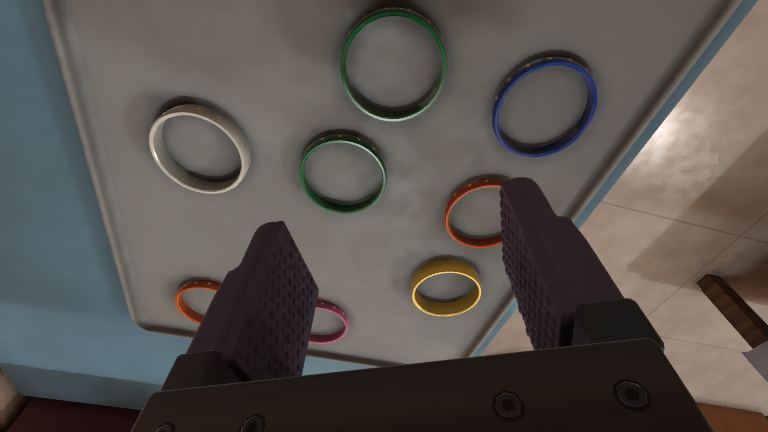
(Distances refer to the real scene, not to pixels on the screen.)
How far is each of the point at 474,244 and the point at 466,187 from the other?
0.174ft

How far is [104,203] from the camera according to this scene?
10.25 inches

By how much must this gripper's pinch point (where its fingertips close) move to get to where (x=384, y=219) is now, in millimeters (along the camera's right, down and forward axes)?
(-5, -7, 143)

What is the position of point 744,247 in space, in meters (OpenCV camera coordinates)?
(1.337, 0.117, 1.331)

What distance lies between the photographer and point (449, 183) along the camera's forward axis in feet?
0.831

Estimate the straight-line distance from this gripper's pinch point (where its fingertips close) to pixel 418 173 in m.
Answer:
0.125

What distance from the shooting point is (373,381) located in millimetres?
64

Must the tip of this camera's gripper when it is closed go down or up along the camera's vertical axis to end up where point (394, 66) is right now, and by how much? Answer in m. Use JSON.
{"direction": "up", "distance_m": 0.095}

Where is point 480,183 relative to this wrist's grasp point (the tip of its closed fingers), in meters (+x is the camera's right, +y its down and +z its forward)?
(0.061, -0.032, 0.114)

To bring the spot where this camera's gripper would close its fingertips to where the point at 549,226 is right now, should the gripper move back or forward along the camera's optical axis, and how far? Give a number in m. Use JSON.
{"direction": "back", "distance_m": 0.039}

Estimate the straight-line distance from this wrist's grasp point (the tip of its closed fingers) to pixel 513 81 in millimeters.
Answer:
129

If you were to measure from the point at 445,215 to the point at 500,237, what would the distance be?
51 millimetres

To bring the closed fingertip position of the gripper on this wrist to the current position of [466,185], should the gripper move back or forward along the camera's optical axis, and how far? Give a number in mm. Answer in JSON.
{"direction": "forward", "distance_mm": 120}

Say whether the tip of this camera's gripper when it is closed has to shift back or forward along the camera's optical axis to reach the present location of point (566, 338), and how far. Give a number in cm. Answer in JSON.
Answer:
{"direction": "back", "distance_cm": 5.3}

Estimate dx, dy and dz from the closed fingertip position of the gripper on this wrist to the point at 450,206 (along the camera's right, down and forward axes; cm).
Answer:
(4.2, -1.6, 12.4)

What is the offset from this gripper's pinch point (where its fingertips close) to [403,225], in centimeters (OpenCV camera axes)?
(1.0, -0.2, 14.7)

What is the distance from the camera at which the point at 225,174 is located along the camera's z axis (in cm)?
25.2

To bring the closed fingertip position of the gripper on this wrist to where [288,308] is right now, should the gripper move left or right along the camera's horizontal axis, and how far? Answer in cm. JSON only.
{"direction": "left", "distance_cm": 3.6}

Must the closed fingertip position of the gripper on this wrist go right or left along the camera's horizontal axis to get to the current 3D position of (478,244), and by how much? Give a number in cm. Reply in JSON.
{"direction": "right", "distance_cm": 6.8}
